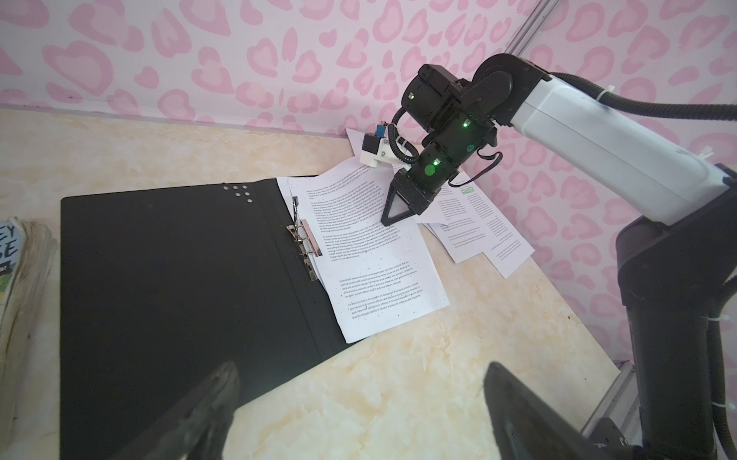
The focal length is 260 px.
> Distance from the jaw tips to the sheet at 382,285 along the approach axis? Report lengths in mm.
293mm
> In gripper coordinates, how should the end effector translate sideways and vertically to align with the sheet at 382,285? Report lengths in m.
Right: 0.044m and down: 0.189m
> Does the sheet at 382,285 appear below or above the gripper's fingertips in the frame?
Above
